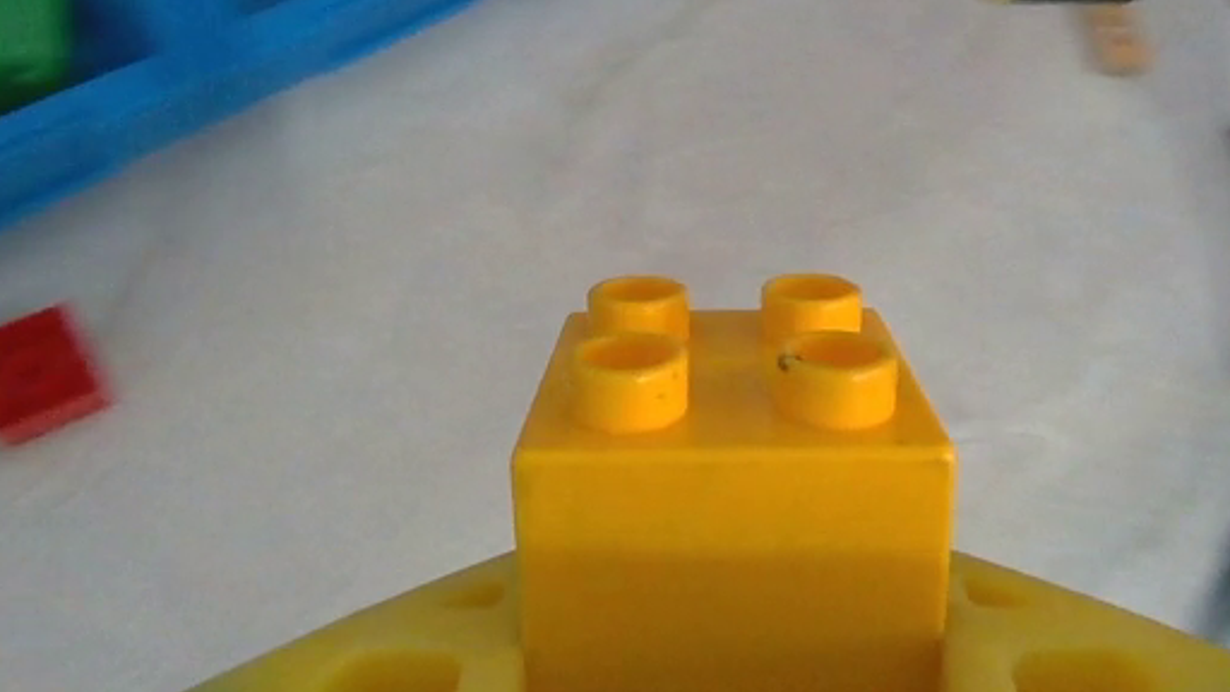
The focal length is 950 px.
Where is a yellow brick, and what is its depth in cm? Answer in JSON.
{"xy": [733, 558], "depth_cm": 6.8}
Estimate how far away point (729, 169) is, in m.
0.437
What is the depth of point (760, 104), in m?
0.459
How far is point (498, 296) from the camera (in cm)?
37.2
